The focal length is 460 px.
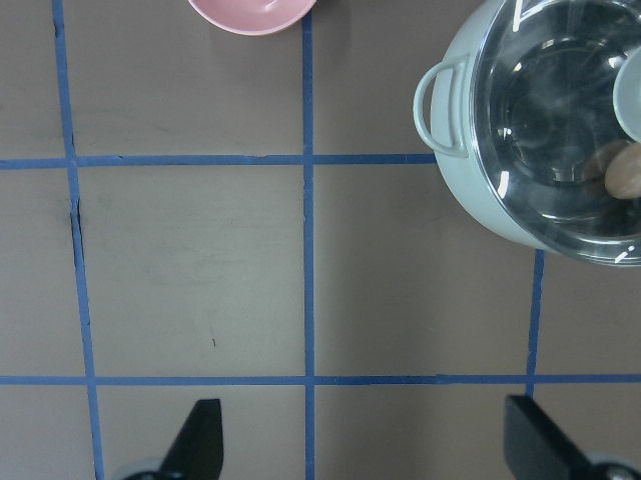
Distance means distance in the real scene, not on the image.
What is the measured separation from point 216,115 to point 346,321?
250 millimetres

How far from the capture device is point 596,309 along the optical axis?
49.0 cm

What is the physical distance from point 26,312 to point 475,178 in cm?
47.4

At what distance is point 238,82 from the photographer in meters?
0.46

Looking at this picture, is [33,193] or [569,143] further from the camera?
[33,193]

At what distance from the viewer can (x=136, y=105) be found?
45.9cm

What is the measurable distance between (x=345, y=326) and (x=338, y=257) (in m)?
0.08

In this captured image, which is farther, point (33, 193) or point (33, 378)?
point (33, 378)

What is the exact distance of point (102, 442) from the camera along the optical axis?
20.45 inches

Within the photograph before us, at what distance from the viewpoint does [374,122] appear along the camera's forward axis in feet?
1.51

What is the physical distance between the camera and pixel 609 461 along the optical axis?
0.51 meters

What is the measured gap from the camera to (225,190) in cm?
47.2

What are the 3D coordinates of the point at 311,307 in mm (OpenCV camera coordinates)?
(-14, 73, 492)

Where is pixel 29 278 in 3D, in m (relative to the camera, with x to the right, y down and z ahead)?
(-0.312, 0.042, 0.489)

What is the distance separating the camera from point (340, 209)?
0.47 meters

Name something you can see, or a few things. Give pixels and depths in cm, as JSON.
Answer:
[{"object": "pot", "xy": [441, 94], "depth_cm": 37.5}]

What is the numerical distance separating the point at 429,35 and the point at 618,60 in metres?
0.17

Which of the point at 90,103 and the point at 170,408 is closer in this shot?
the point at 90,103
